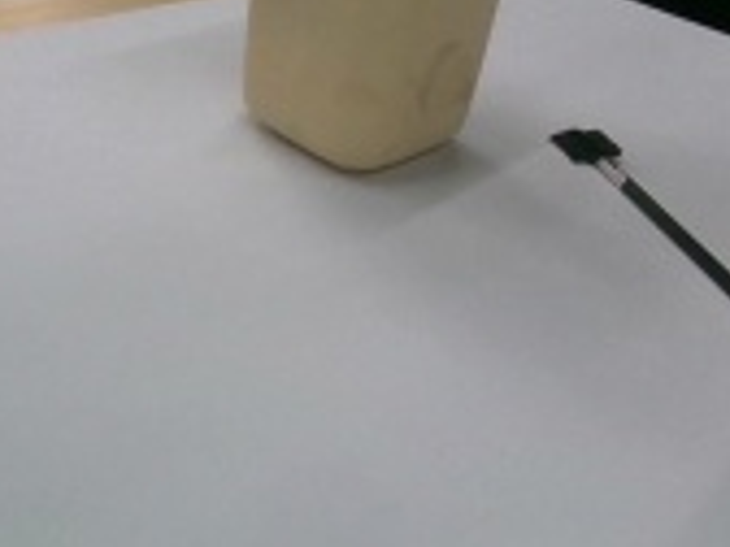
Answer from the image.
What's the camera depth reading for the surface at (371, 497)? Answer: 254 mm
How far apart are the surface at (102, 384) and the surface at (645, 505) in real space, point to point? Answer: 155 mm
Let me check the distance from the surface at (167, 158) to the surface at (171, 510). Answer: 184 mm
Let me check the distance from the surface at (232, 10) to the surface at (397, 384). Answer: 315 mm
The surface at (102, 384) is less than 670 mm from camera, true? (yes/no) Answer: Yes
